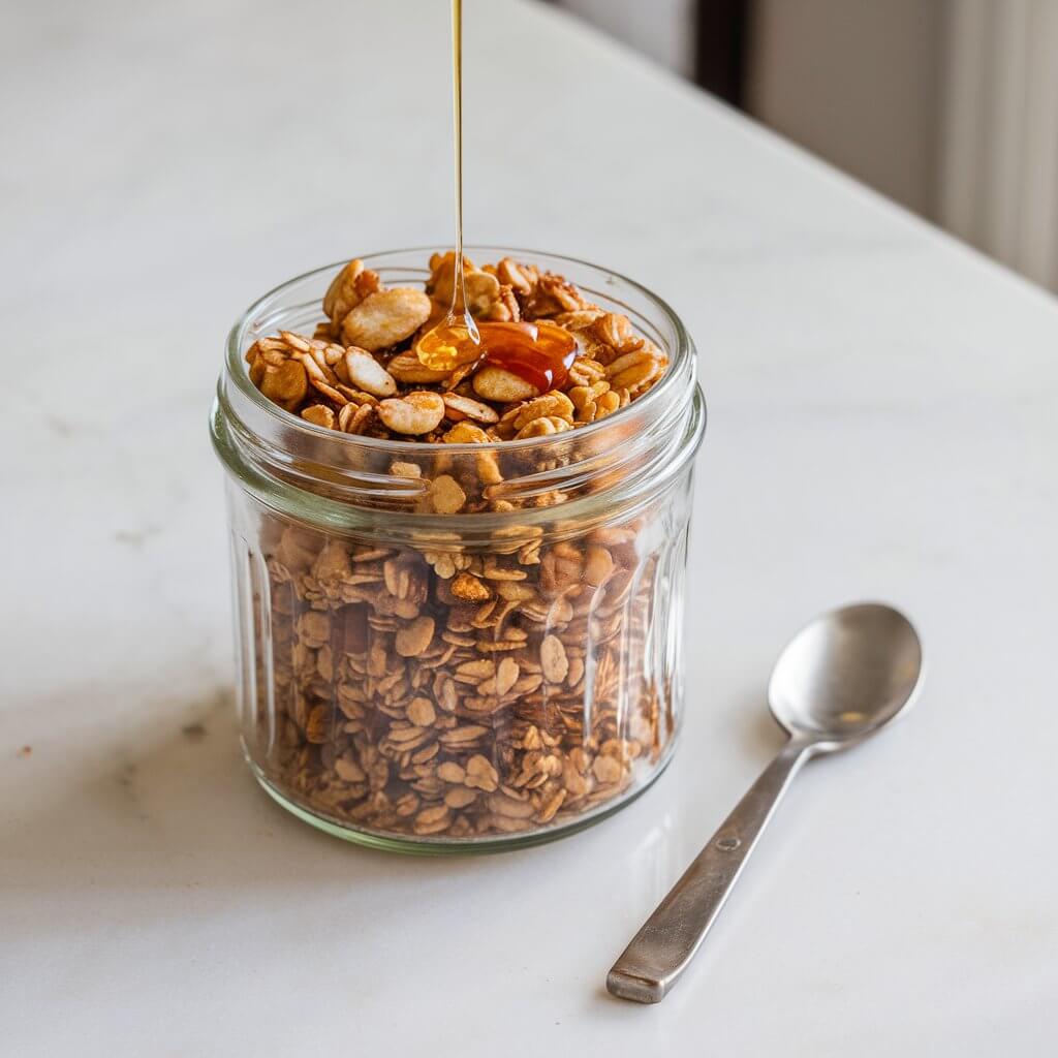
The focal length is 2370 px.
Please report the distance between the lens and the seed in granola at (385, 318). [centimeters] A rough figure will do. -> 42 cm
Based on this photo, what's the distance between the jar base at (456, 842) and the seed in granola at (385, 318)? [centimeters] A rough figure will do. -> 9 cm
The jar rim and point (740, 568): which of them is farther from the lens? -> point (740, 568)
